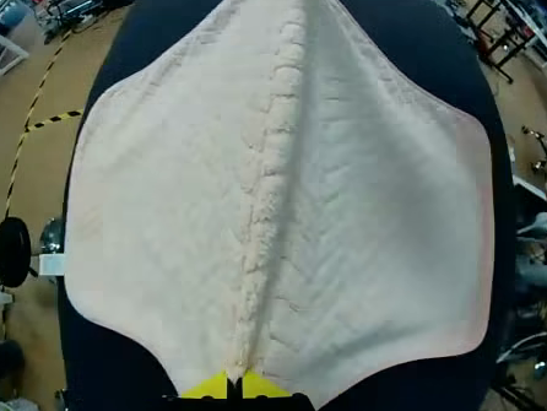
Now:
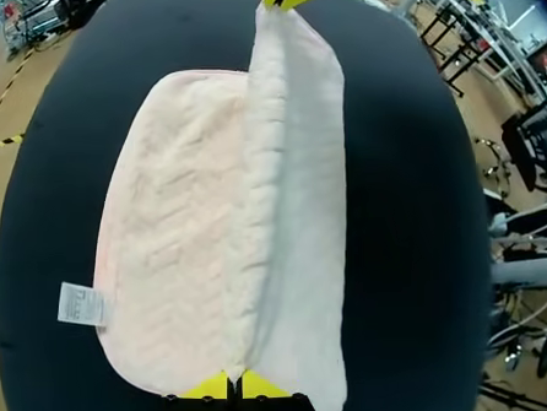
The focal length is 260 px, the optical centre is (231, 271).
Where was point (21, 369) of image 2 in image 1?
[81, 329]
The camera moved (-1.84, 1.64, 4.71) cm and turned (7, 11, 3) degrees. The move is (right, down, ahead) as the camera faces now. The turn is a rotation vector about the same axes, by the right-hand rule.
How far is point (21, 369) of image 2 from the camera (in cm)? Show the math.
Same point in image 1: (81, 329)
Lens distortion: too large to triangulate
Estimated depth ≈ 21.1 cm
